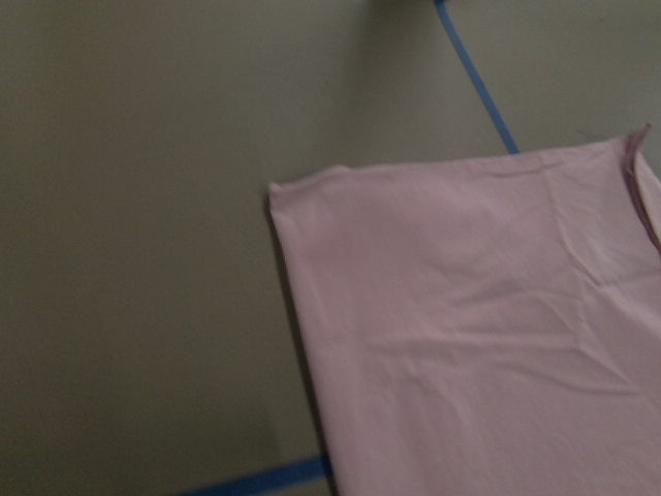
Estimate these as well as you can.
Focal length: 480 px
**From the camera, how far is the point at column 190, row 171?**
0.284 m.

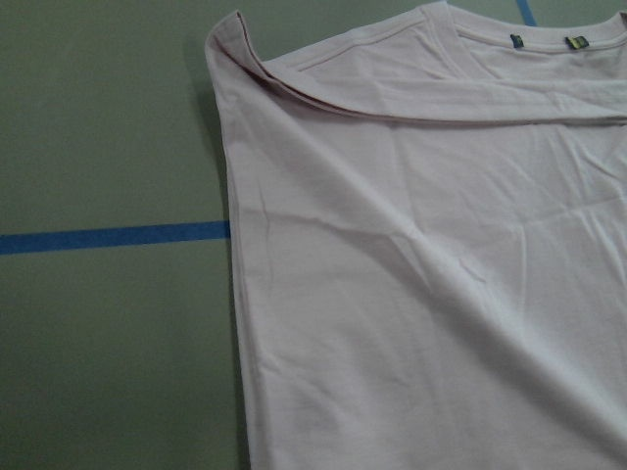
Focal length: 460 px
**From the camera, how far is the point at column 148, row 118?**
0.255 m.

